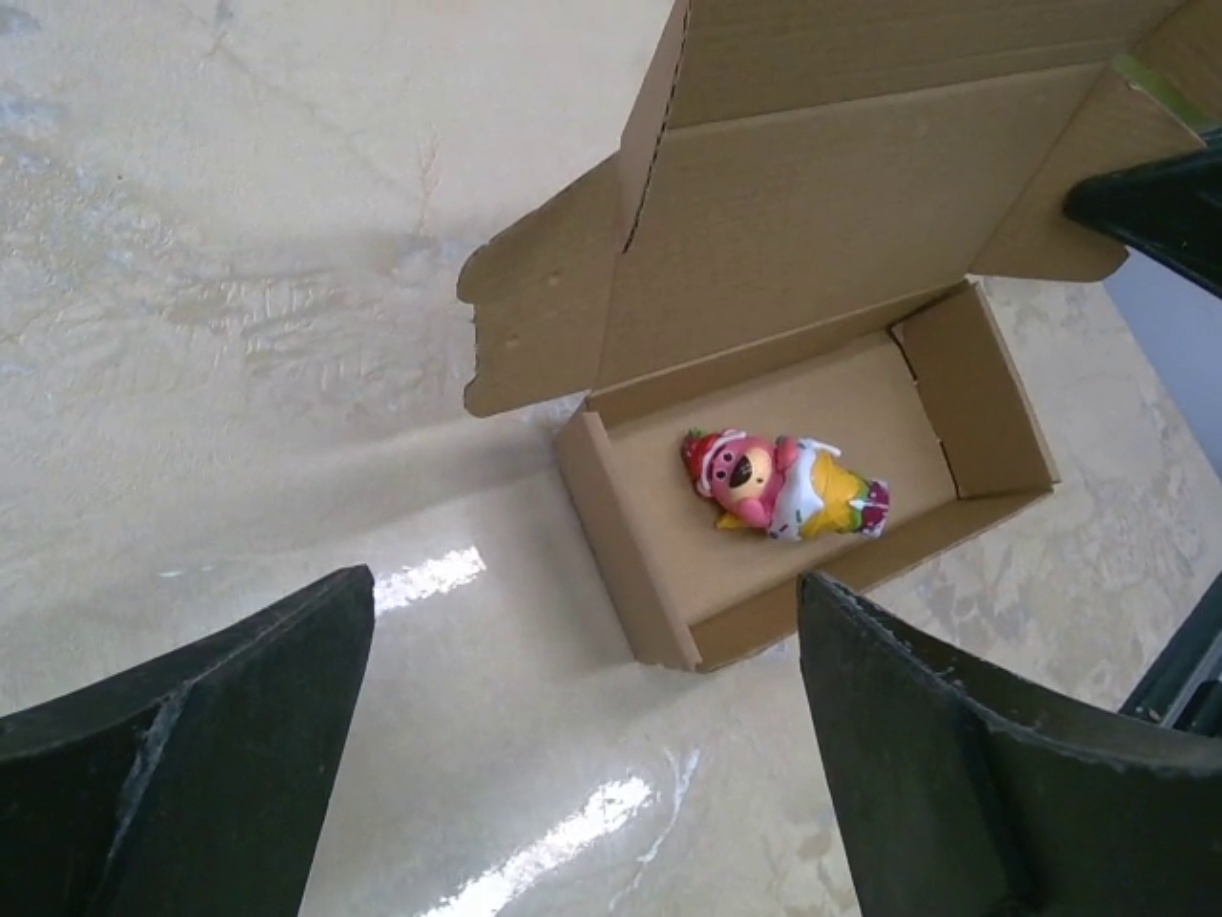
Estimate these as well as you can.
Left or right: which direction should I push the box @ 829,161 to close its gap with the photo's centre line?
left
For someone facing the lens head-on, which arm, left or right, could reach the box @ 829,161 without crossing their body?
left
